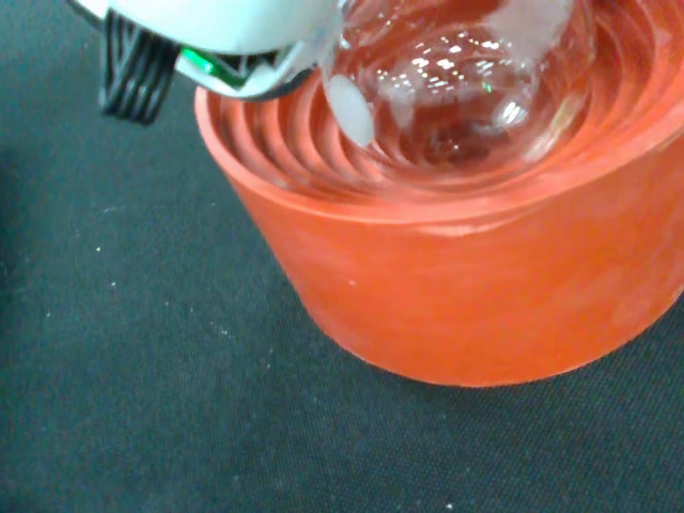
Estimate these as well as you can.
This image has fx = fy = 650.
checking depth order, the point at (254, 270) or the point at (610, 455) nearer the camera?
the point at (610, 455)
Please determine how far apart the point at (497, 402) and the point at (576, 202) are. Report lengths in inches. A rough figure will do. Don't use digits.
two inches
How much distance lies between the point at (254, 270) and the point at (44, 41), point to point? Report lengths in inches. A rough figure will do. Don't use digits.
seven inches
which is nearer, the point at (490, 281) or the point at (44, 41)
the point at (490, 281)
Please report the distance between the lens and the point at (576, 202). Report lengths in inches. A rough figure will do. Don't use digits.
three inches
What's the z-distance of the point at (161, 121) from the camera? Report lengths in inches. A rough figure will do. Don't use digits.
eight inches
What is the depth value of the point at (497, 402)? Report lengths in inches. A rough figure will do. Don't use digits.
five inches
